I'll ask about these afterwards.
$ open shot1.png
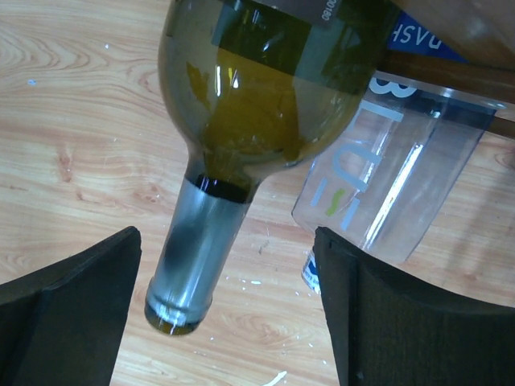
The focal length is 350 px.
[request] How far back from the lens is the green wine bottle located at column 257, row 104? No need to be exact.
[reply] 108 millimetres
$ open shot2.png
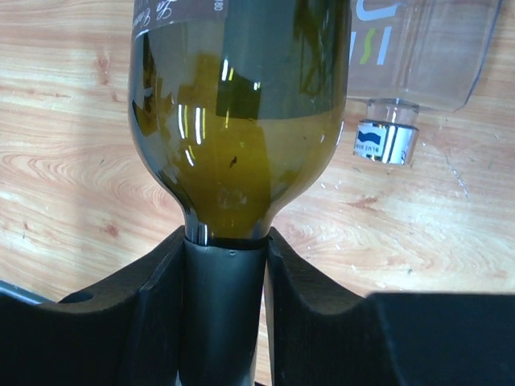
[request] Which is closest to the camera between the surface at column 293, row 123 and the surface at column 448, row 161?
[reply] the surface at column 293, row 123
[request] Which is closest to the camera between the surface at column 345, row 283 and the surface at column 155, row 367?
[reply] the surface at column 155, row 367
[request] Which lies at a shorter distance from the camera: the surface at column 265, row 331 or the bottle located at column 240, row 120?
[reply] the bottle located at column 240, row 120
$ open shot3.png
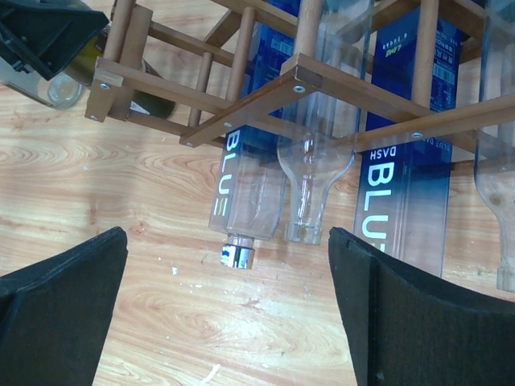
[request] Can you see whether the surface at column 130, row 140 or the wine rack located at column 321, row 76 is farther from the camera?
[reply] the surface at column 130, row 140
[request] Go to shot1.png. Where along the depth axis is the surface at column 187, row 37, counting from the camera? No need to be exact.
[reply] 109 millimetres
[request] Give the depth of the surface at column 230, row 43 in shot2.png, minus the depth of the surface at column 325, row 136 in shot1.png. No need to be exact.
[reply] -24 millimetres
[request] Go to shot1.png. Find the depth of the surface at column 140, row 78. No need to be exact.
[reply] 287 millimetres
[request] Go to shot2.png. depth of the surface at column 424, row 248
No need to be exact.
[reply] 282 millimetres
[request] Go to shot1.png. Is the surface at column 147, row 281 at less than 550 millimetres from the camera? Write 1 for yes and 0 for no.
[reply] 1
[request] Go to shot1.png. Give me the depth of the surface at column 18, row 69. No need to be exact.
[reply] 301 millimetres
